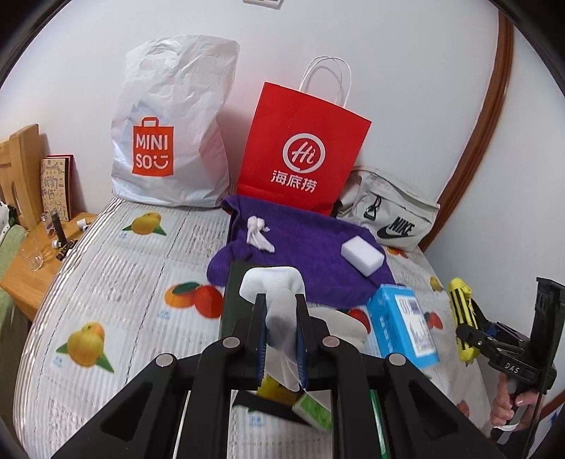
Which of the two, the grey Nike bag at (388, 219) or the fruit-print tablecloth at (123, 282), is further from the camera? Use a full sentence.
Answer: Of the grey Nike bag at (388, 219) and the fruit-print tablecloth at (123, 282), the one sitting further away is the grey Nike bag.
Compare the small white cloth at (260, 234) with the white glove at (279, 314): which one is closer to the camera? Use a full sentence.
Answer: Weighing the small white cloth at (260, 234) against the white glove at (279, 314) for camera distance, the nearer is the white glove.
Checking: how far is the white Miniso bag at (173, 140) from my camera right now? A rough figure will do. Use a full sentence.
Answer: Relative to the camera, the white Miniso bag at (173, 140) sits at a depth of 0.28 metres.
